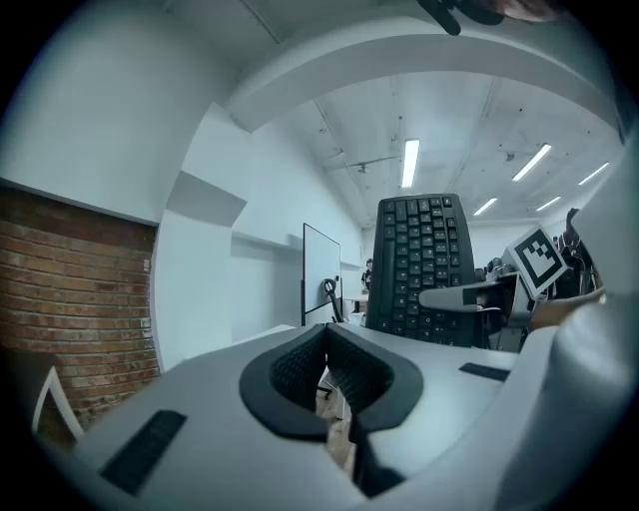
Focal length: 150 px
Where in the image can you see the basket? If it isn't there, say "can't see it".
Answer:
can't see it
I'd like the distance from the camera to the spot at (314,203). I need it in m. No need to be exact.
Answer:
Approximately 2.1 m
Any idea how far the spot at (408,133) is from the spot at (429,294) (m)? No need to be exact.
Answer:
Approximately 2.7 m
